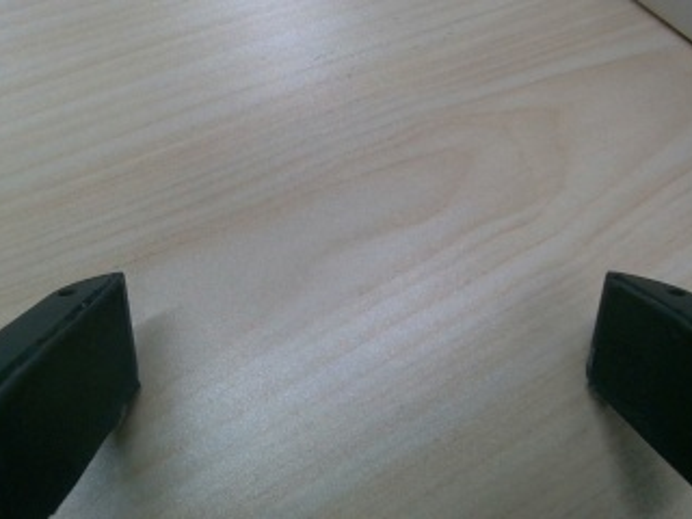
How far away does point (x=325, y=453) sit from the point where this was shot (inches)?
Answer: about 4.7 inches
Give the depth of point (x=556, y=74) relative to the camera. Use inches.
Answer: about 7.2 inches
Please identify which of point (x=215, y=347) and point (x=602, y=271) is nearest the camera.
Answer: point (x=215, y=347)
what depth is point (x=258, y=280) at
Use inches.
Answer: about 5.4 inches
